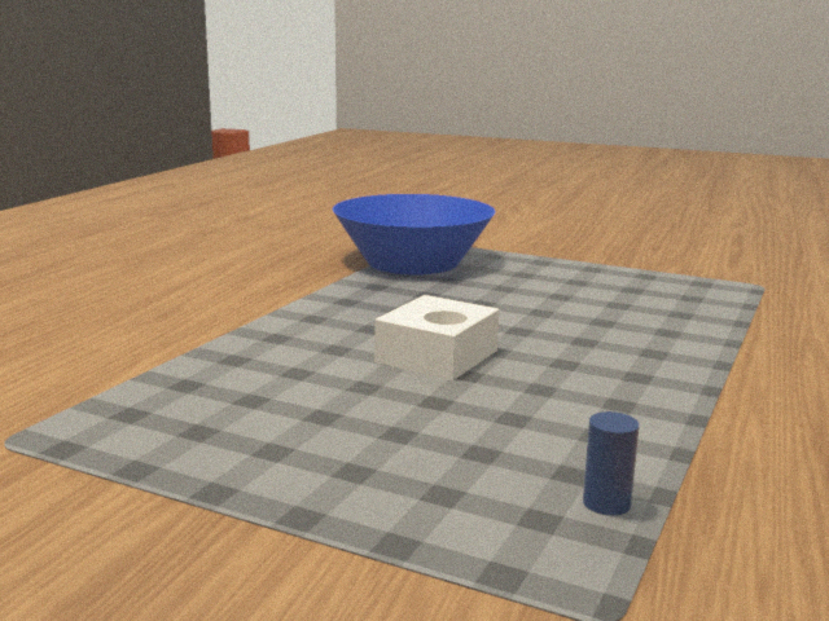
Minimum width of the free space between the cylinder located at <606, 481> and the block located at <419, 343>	6.3 inches
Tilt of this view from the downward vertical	72°
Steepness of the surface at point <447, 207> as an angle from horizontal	58°
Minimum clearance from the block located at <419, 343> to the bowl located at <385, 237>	5.3 inches
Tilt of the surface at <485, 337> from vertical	0°
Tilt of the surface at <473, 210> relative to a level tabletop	59°
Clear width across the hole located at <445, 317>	1.2 inches
